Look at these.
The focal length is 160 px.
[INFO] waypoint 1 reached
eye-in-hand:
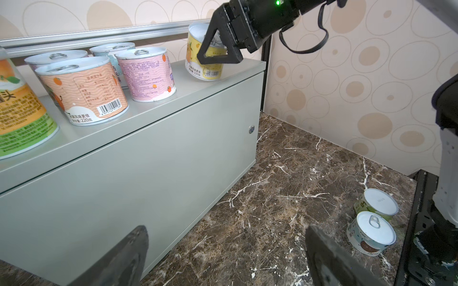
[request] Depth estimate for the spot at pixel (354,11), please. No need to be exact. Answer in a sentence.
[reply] The range from the camera to the spot at pixel (354,11) is 55 centimeters.
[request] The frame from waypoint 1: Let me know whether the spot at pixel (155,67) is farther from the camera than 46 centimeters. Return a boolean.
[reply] false
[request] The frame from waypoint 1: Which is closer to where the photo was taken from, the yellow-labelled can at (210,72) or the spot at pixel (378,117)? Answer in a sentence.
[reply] Of the yellow-labelled can at (210,72) and the spot at pixel (378,117), the camera is closer to the yellow-labelled can at (210,72).
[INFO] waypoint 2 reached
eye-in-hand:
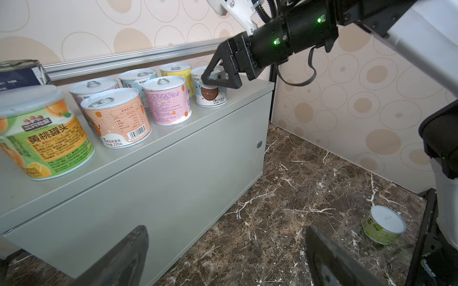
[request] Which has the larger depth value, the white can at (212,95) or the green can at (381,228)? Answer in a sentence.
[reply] Comparing the green can at (381,228) and the white can at (212,95), the more distant object is the green can.
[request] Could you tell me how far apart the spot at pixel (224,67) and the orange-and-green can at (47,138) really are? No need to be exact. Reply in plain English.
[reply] Straight-line distance, the spot at pixel (224,67) to the orange-and-green can at (47,138): 24 centimeters.
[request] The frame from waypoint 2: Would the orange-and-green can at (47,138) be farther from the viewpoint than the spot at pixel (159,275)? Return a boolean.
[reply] false
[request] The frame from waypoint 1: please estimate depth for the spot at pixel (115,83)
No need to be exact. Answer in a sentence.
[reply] The spot at pixel (115,83) sits 21 centimeters from the camera.
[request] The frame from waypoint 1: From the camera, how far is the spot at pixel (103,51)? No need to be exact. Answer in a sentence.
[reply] The range from the camera to the spot at pixel (103,51) is 27 centimeters.
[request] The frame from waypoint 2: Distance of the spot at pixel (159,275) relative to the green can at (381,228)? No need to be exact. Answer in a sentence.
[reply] The spot at pixel (159,275) lies at a distance from the green can at (381,228) of about 59 centimeters.
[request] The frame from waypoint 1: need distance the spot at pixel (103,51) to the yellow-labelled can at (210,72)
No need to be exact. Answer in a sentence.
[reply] The spot at pixel (103,51) and the yellow-labelled can at (210,72) sit about 18 centimeters from each other.
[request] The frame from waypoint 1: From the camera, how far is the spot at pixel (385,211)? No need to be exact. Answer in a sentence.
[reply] The depth of the spot at pixel (385,211) is 41 centimeters.
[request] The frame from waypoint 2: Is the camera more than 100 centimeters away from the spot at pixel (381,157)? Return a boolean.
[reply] false
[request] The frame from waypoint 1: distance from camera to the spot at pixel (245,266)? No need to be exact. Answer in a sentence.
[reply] The distance between the lens and the spot at pixel (245,266) is 38 centimeters.
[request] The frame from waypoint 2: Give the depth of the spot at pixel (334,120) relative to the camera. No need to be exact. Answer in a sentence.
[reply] The camera is separated from the spot at pixel (334,120) by 75 centimeters.
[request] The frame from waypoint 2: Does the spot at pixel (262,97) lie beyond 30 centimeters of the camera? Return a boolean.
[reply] true
